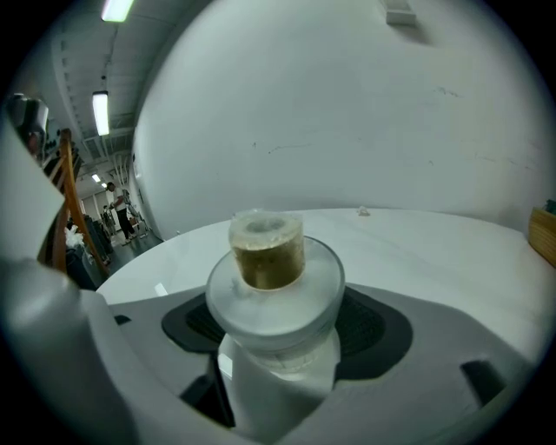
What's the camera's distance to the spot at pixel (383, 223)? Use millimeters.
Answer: 228 millimeters
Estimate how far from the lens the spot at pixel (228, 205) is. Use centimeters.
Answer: 60.2 centimeters
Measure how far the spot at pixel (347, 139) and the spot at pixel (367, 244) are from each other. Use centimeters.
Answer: 26.1 centimeters
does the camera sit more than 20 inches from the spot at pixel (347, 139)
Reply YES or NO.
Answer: NO
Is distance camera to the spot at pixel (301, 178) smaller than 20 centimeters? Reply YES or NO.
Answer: NO
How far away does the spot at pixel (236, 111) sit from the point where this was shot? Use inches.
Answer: 15.6 inches
